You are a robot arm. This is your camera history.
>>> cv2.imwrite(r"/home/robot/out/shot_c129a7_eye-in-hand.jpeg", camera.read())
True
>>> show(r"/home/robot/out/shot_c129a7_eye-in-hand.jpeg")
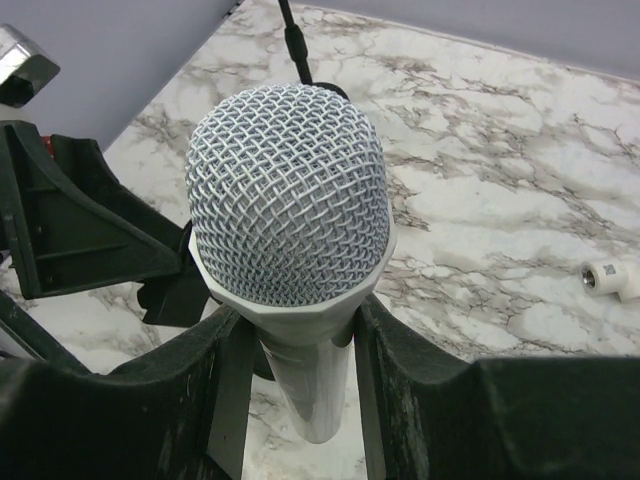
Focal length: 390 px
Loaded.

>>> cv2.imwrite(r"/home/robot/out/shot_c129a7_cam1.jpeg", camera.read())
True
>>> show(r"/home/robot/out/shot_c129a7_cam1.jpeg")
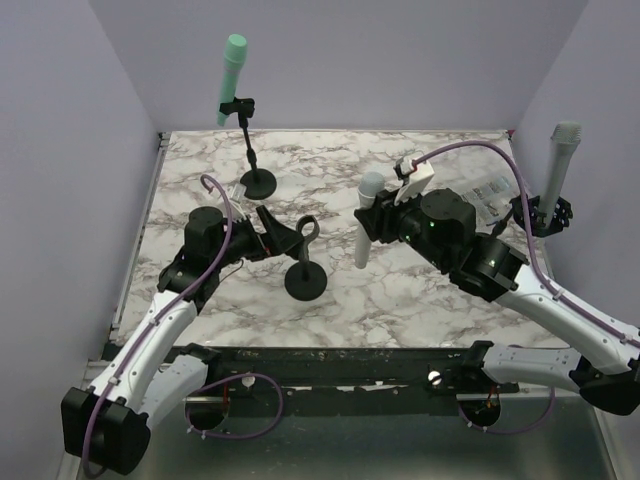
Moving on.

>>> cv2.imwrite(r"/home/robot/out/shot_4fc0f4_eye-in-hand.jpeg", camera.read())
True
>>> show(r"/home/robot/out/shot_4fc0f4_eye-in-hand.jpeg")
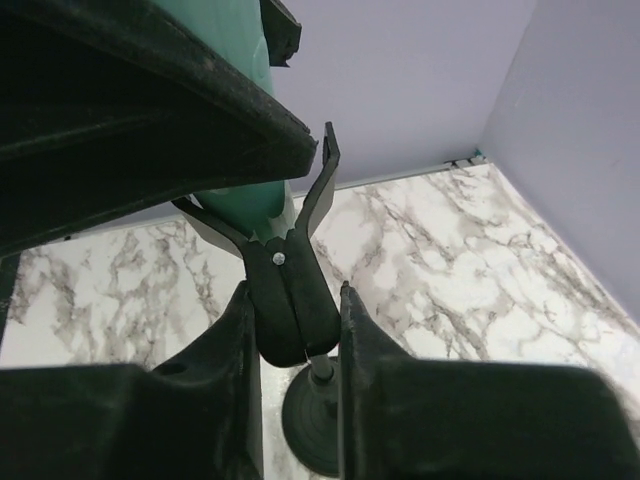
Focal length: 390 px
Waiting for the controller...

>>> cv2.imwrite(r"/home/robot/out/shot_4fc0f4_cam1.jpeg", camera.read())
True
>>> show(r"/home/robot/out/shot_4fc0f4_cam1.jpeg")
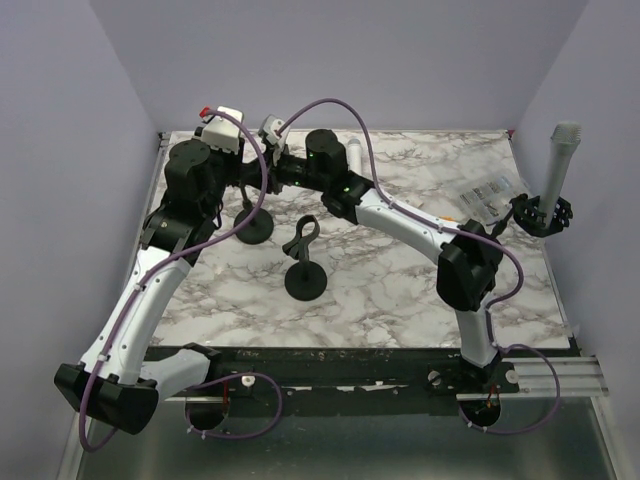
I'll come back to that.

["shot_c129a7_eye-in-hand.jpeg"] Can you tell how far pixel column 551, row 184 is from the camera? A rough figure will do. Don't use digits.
Four hundred ninety-one millimetres

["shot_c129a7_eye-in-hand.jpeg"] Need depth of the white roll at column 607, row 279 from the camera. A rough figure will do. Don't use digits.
Three hundred ninety-eight millimetres

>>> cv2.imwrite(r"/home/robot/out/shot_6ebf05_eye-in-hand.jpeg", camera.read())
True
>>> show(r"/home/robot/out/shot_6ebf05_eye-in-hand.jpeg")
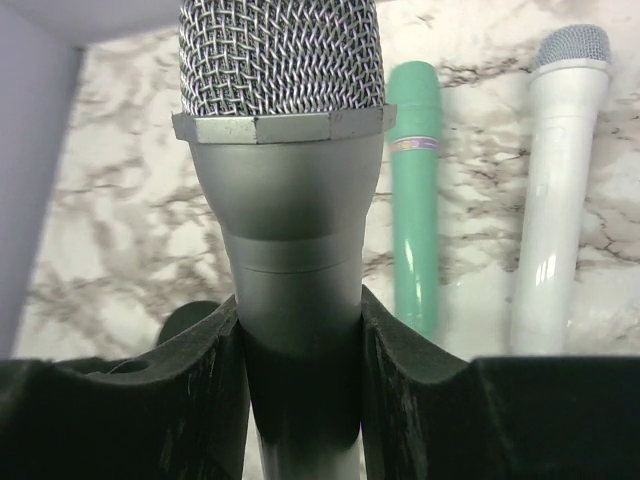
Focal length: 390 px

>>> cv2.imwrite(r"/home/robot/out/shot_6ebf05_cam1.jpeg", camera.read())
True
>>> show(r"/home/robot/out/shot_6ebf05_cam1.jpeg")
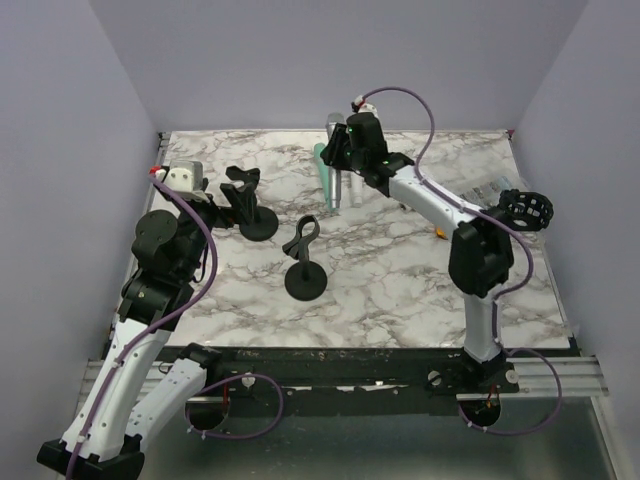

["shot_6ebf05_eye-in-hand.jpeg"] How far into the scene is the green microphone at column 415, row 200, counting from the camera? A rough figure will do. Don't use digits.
Two hundred eighty-five millimetres

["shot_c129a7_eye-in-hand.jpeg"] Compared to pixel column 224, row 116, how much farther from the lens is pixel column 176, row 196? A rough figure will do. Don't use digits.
Five hundred nineteen millimetres

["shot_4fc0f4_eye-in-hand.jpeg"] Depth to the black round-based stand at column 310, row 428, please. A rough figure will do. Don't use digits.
Fifty-two millimetres

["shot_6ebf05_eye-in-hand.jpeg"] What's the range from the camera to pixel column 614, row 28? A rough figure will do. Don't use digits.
Two hundred seventy-six millimetres

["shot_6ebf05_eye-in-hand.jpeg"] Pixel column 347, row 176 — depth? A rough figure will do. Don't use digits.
Seventy-eight millimetres

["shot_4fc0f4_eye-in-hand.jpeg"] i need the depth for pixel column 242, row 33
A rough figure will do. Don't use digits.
Seventy-six millimetres

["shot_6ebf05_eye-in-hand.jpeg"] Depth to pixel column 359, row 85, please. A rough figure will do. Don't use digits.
Seventy-five millimetres

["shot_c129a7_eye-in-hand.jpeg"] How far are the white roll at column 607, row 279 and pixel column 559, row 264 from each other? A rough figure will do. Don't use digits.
Fifty-five millimetres

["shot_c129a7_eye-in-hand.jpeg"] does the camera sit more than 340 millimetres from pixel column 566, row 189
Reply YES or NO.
YES

